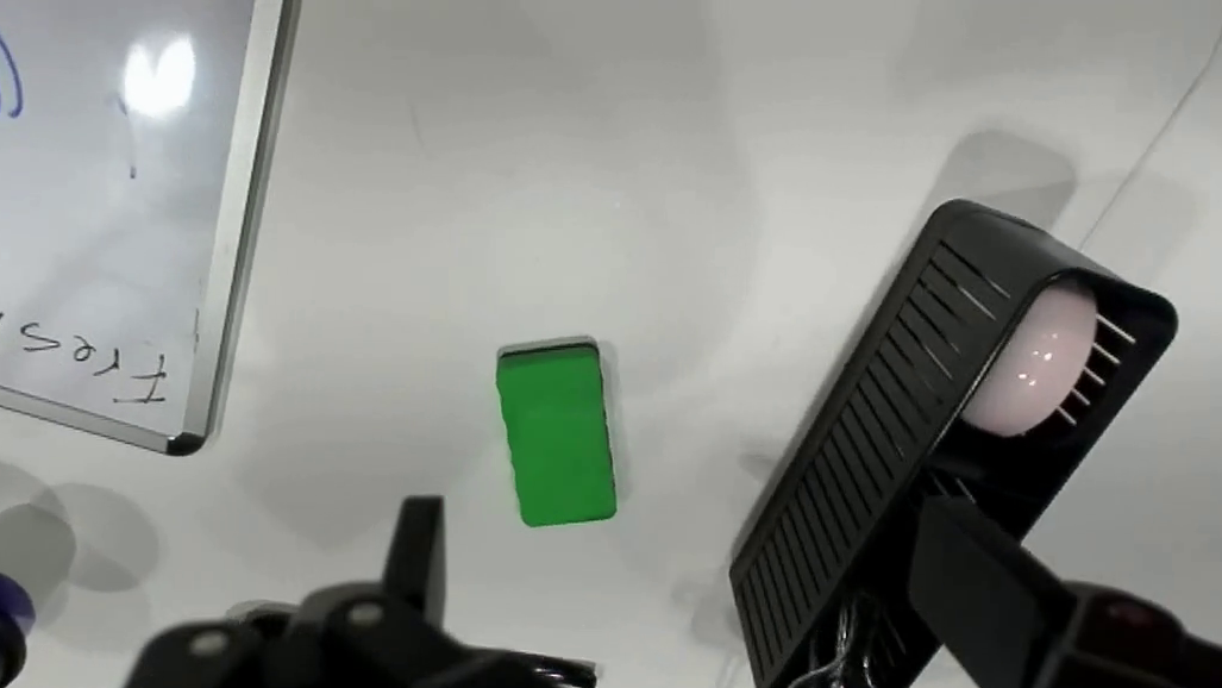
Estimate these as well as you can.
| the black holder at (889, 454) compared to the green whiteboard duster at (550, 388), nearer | the black holder |
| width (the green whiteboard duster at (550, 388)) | 5.4 centimetres |
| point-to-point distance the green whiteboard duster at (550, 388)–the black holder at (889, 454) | 16.7 centimetres |
